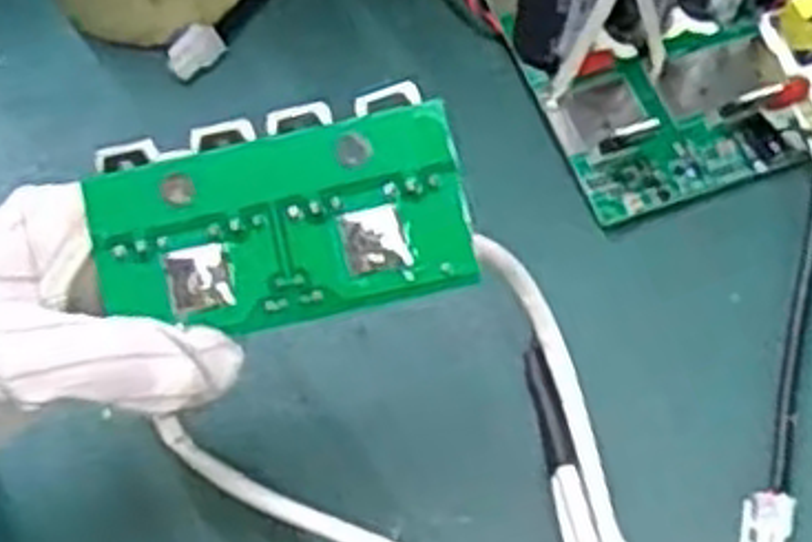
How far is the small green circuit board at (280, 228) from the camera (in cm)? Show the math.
Edge pixels: (92, 258), (463, 175)
Physical size ≈ 9.3 cm
Size in pixels = √((463 - 92)² + (258 - 175)²) = 380 px
Focal length ≈ 1370 px
Depth = focal length · physical size / size in pixels = 1370 · 9.3 / 380 = 33.5 cm
